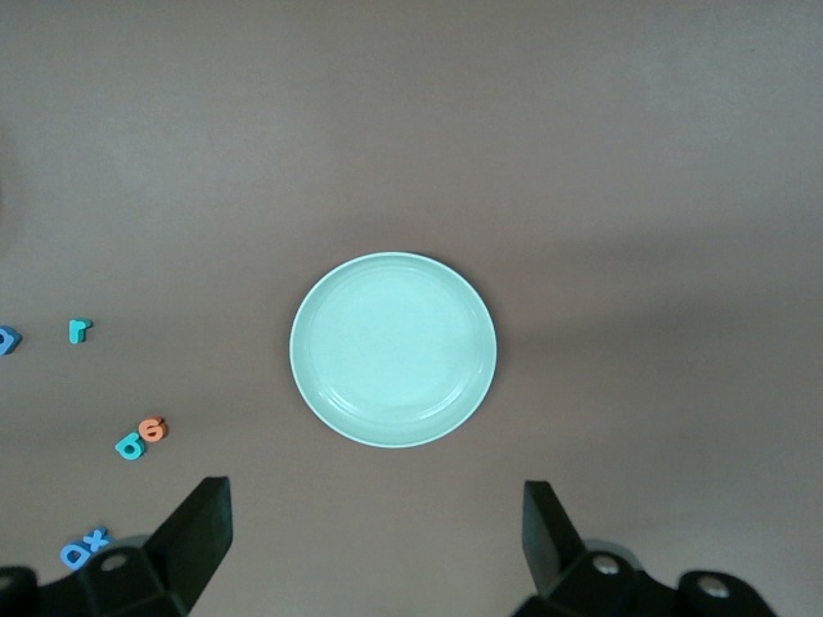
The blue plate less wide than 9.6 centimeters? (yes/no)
No.
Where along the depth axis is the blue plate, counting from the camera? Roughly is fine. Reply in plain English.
I'd say 50 centimeters.
